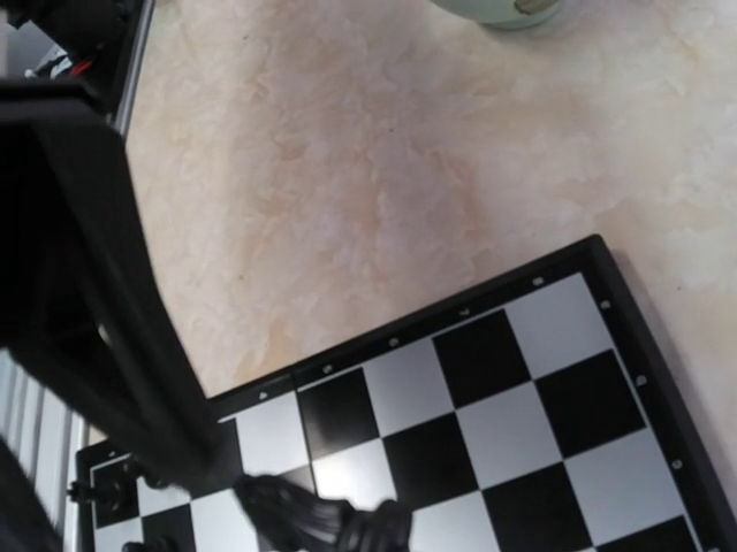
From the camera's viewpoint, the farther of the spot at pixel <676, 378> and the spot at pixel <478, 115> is the spot at pixel <478, 115>.
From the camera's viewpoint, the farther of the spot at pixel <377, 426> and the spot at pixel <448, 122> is the spot at pixel <448, 122>.
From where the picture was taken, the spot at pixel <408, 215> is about 0.284 meters away.
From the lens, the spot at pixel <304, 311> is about 0.287 meters away.
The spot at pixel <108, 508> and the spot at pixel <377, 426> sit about 0.148 meters from each other.
